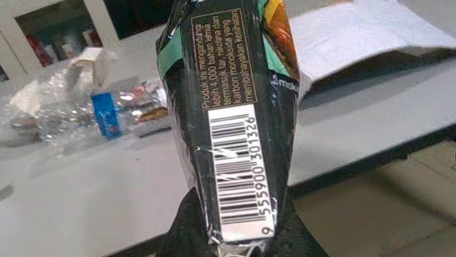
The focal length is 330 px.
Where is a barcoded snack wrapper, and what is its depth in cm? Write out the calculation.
Position in the image: (228, 67)
Opposite edges: (177, 129), (296, 104)
Span in pixels = √((296 − 177)² + (129 − 104)²) = 122 px
Real span ≈ 2.9 cm
Distance = focal length × real span ÷ span in pixels = 330 × 2.9 ÷ 122 = 7.8 cm
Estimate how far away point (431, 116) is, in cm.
24.8
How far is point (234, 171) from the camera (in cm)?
6.8
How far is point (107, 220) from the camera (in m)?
0.267
